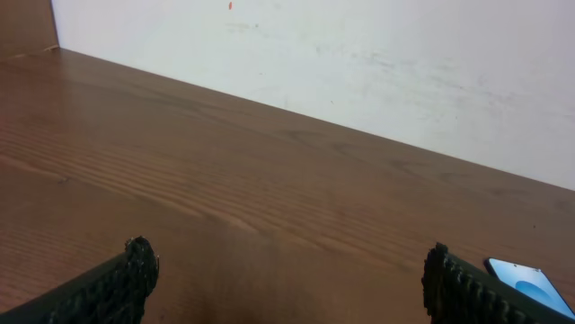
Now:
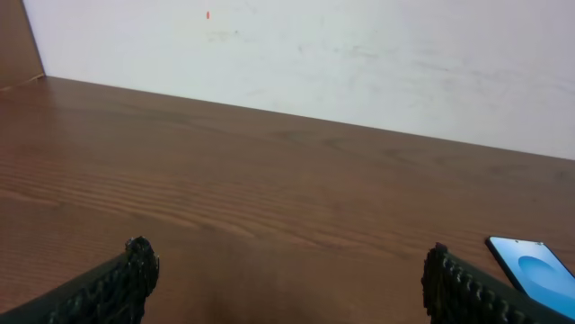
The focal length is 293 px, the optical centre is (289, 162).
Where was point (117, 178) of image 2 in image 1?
[124, 159]
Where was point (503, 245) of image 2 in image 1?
[502, 268]
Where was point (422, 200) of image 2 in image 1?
[425, 214]
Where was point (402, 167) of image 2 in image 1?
[407, 180]
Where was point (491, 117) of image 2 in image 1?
[499, 140]
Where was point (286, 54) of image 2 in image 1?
[303, 54]
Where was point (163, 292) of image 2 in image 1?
[164, 278]
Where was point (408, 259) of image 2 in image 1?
[408, 271]
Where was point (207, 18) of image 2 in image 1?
[229, 9]
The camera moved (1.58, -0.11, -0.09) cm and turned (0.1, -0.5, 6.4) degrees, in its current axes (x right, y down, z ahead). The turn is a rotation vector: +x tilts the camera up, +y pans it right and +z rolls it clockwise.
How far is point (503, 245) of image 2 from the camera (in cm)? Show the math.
In image 1: (502, 268)
Lens distortion: small
With the camera's turn undone = (502, 268) rotated by (-0.1, 0.5, -6.4) degrees = (517, 245)
Parallax in x = 517 − 503 = 14 px
Pixels from centre = 517 − 289 = 228 px
Depth = (focal length × move right − pixels from centre × move ahead) / parallax = (293 × 1.58 − 228 × (-0.09)) / 14 = (462.94 − (-20.52)) / 14 = 483.46 / 14 = 34.5 cm
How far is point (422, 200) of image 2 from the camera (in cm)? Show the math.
In image 1: (425, 214)
Lens distortion: small
With the camera's turn undone = (425, 214) rotated by (-0.1, 0.5, -6.4) degrees = (433, 199)
Parallax in x = 433 − 422 = 11 px
Pixels from centre = 433 − 289 = 144 px
Depth = (focal length × move right − pixels from centre × move ahead) / parallax = (293 × 1.58 − 144 × (-0.09)) / 11 = (462.94 − (-12.96)) / 11 = 475.9 / 11 = 43.3 cm
